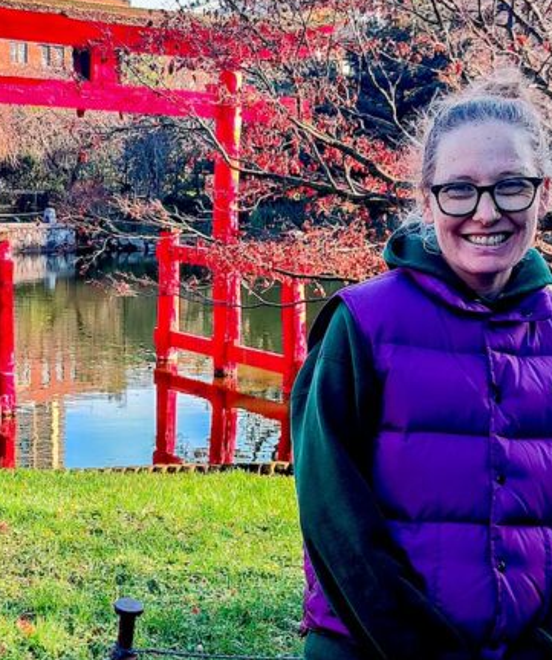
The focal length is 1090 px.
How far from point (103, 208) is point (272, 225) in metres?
5.23

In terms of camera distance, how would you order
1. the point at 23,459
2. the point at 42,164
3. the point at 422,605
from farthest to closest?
1. the point at 42,164
2. the point at 23,459
3. the point at 422,605

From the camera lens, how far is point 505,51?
21.7ft

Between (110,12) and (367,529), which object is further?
(110,12)

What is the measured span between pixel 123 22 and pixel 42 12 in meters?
0.94

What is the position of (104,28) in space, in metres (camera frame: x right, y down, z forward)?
(-1.89, -3.26, 12.37)

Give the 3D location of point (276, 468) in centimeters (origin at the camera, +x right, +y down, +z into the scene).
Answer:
(0, 108, 842)

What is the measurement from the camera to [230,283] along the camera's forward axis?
1096 cm

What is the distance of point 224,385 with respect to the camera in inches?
484

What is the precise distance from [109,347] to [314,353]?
14.3 meters

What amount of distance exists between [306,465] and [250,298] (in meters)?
17.9

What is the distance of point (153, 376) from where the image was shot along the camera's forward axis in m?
13.7

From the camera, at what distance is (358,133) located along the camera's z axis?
10076 mm

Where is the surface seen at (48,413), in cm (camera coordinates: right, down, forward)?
(-244, 90, 1157)

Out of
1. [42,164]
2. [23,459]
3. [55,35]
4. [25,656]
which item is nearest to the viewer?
[25,656]

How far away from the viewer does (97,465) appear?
31.4 ft

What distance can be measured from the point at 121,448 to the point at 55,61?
104 feet

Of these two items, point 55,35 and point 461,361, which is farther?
point 55,35

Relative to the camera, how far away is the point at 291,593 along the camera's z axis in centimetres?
412

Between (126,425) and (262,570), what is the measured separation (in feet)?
23.0

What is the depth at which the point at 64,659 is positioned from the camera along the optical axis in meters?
3.20

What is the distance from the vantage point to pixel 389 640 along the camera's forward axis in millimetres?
1489

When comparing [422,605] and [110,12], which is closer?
[422,605]
